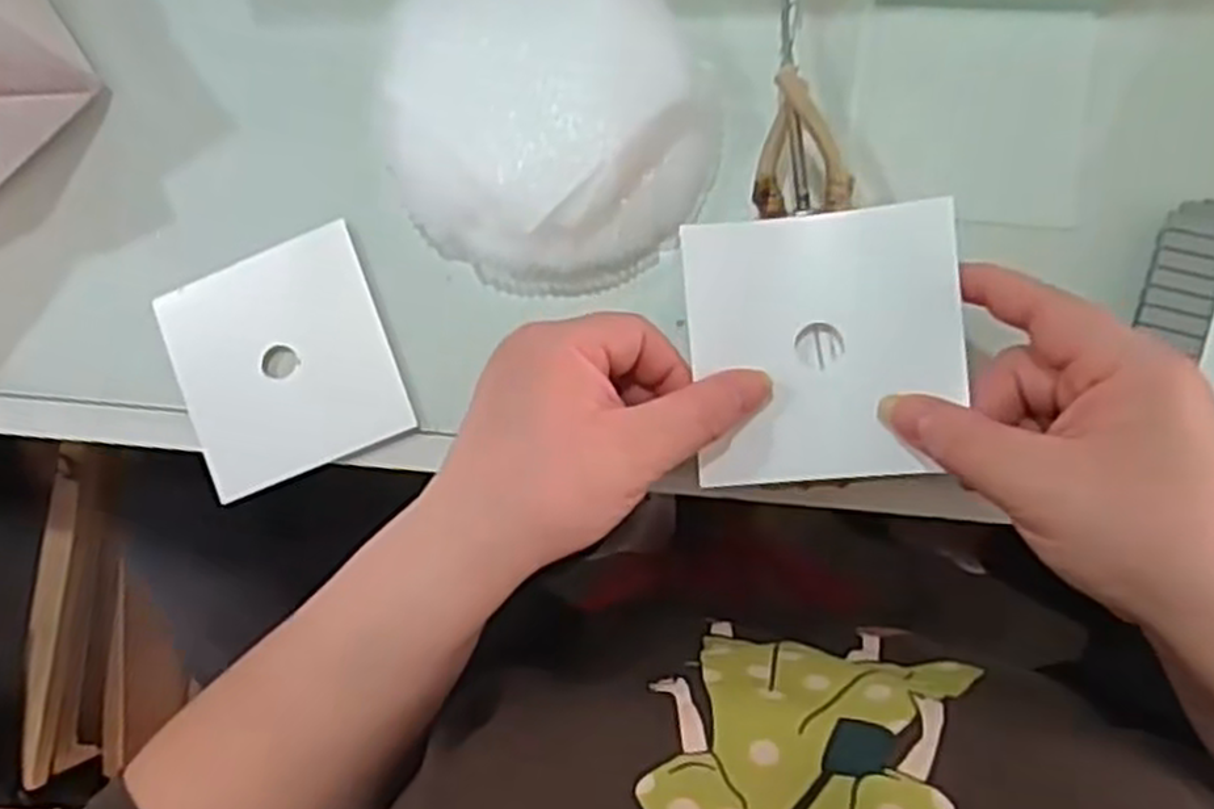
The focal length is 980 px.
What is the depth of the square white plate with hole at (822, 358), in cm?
35.1
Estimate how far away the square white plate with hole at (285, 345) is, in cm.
43.2
